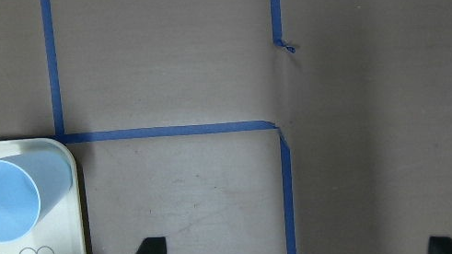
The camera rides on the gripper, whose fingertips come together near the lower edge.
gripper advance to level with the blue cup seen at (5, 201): 26.5 cm
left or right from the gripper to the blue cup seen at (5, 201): Left
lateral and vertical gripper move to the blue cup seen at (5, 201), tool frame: Left 28.4 cm, down 8.5 cm
